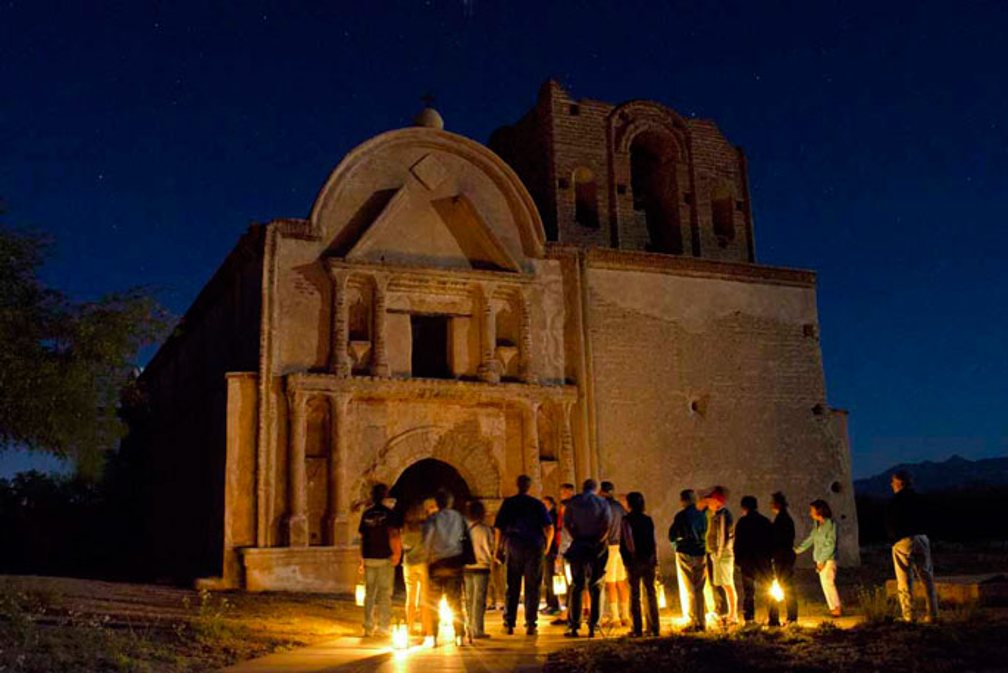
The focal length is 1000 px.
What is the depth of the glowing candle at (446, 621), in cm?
900.8
